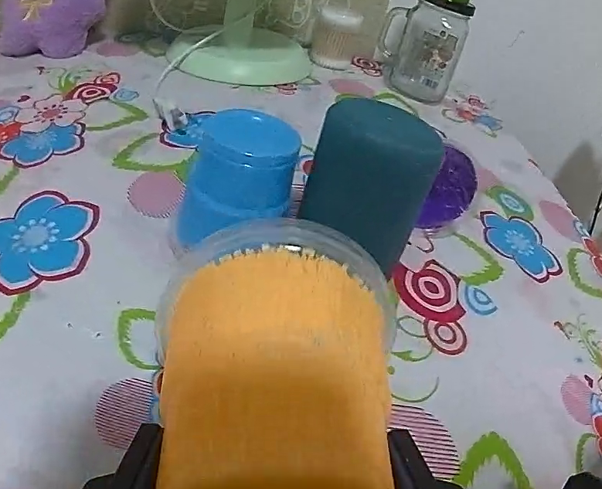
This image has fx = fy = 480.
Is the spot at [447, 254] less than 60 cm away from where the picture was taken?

Yes.

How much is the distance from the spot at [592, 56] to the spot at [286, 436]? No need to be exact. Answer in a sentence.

Measured in 3D, the distance from the spot at [592, 56] to the spot at [286, 436] is 89 cm.

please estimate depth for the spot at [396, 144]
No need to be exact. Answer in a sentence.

From the lens, the spot at [396, 144] is about 23 cm away.

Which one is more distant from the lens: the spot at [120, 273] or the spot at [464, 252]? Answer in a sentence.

Comparing the spot at [464, 252] and the spot at [120, 273], the more distant object is the spot at [464, 252].

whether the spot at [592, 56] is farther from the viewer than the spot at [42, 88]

Yes.

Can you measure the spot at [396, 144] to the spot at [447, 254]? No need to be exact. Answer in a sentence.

Measured point to point, the spot at [396, 144] and the spot at [447, 254] are 15 cm apart.

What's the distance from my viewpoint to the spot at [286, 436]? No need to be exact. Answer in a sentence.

The spot at [286, 436] is at a depth of 9 cm.

